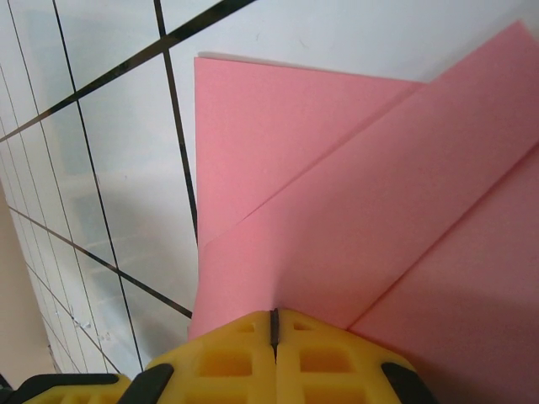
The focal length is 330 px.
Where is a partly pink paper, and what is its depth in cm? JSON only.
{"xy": [328, 243], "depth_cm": 7.5}
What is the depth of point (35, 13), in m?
0.189
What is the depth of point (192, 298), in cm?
13.2
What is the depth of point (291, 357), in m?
0.065
